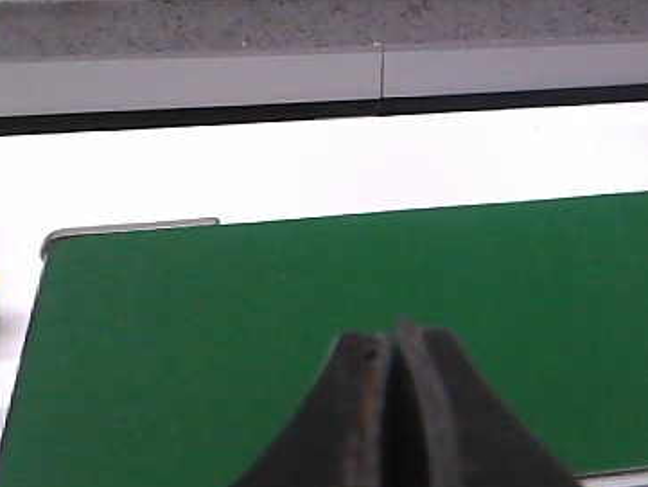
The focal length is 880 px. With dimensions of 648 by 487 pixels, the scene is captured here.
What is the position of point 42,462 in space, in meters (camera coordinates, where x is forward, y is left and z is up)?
(0.326, 0.099, -0.076)

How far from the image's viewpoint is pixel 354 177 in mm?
547

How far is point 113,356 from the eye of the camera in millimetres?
360

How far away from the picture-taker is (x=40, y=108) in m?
0.591

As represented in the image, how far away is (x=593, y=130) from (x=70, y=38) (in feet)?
1.114

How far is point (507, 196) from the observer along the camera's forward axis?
52.9 centimetres

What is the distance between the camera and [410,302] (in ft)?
1.231

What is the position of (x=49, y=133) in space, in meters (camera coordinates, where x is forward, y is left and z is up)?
(0.593, 0.180, 0.073)

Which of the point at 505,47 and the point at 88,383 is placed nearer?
the point at 88,383

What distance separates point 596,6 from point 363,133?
0.170m

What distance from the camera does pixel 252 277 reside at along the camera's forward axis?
390 mm

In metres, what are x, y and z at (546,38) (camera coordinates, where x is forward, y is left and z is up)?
(0.558, -0.145, 0.133)

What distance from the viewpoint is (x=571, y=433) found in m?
0.324

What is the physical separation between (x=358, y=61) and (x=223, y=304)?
253mm

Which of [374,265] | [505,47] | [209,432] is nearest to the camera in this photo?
[209,432]

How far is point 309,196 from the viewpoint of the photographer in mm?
534

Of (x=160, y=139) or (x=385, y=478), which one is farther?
(x=160, y=139)

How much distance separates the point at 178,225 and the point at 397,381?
1.019 ft

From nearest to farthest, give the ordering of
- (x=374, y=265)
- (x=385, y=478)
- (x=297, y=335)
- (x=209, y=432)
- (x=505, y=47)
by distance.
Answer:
(x=385, y=478) → (x=209, y=432) → (x=297, y=335) → (x=374, y=265) → (x=505, y=47)

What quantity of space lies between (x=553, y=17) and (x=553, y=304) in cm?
24.8

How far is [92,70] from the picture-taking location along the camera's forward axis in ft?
1.870

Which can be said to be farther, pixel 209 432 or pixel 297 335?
pixel 297 335

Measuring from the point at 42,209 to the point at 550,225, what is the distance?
0.982 feet
